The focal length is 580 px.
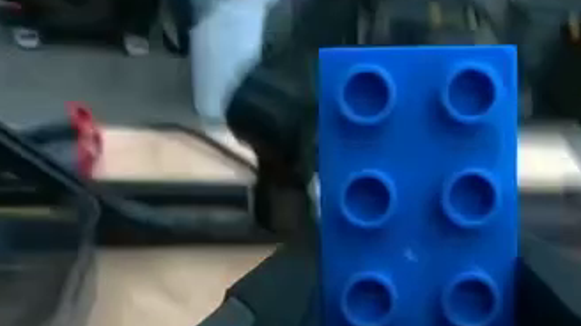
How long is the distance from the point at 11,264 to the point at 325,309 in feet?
1.53

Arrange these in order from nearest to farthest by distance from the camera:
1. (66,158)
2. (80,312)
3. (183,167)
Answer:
1. (80,312)
2. (66,158)
3. (183,167)

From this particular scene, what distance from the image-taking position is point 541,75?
91.13 inches

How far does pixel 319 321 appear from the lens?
0.08m

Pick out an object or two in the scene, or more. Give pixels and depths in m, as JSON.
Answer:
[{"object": "blue eight-stud plastic brick", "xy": [418, 238], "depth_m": 0.084}]

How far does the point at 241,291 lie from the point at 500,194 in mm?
39

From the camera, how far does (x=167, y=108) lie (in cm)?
216.0

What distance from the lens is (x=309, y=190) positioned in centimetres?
51.2

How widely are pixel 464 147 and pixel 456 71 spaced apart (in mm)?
11

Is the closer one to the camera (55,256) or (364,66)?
(364,66)

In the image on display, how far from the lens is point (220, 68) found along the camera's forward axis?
205.8cm

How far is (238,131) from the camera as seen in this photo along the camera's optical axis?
1.570ft

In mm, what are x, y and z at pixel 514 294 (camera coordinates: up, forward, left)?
(-21, 87, -35)

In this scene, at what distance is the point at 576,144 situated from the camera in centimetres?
237.8

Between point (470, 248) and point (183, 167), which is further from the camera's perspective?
point (183, 167)

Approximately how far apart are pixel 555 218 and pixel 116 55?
2.16 metres

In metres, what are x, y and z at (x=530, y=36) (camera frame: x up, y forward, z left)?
(0.511, 2.194, -0.969)

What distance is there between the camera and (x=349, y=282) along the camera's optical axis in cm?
8.4
